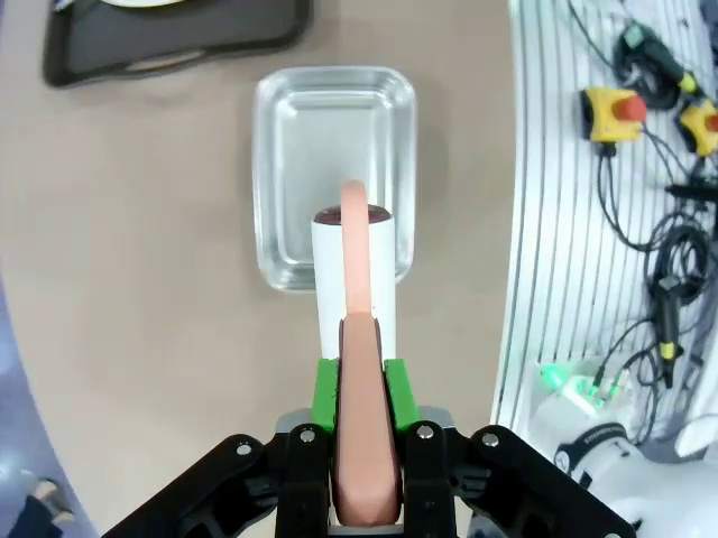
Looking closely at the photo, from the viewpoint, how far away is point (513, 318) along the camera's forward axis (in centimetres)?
58.7

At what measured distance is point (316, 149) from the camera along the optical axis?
1.126 feet

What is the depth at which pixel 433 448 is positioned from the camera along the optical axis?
0.309ft

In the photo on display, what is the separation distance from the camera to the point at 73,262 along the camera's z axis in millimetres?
367

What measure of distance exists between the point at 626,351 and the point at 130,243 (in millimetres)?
780

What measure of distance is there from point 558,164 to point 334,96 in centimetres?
37.5

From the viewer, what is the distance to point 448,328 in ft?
1.377

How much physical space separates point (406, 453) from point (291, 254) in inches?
10.18

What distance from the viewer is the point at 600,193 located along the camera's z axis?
21.45 inches

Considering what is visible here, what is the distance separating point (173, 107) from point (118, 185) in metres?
0.096

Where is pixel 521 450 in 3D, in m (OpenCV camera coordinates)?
(0.043, 0.046, 0.095)

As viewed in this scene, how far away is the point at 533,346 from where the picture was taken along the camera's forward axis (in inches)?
23.76

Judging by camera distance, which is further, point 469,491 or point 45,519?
point 45,519

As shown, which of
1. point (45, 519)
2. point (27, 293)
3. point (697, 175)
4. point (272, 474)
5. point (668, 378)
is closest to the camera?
point (272, 474)

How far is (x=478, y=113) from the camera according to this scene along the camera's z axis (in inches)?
14.39

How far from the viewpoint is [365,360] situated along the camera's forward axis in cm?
13.5

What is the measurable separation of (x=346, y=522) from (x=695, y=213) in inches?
31.56

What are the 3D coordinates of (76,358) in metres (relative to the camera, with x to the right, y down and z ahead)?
(-0.332, 0.098, 0.395)

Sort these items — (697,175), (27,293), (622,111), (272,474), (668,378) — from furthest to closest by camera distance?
(668,378)
(697,175)
(622,111)
(27,293)
(272,474)

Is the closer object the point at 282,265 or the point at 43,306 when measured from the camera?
the point at 282,265

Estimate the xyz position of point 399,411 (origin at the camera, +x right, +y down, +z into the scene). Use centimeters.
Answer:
(1.2, 4.0, 11.3)

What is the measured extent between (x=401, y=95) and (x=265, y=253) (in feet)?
0.564

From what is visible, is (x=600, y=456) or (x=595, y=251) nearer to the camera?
(x=600, y=456)
